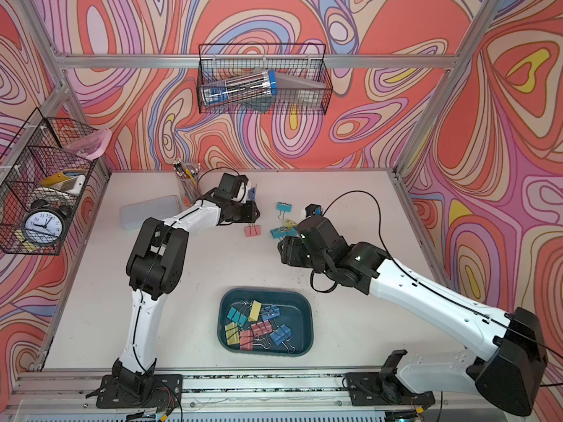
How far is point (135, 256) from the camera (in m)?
0.590
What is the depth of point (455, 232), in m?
0.952
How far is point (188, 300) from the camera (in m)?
0.928
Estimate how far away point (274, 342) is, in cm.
81.4
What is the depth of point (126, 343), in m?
0.634
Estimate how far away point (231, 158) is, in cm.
123.0
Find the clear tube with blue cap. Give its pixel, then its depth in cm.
(261, 84), 79.7 cm
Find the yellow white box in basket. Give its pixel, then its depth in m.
(71, 180), 0.759 m
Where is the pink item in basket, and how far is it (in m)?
(90, 146), 0.784 m
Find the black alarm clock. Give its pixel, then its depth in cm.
(44, 225), 68.9 cm
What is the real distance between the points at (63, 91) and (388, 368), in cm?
113.8
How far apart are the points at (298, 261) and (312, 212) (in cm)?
11.5
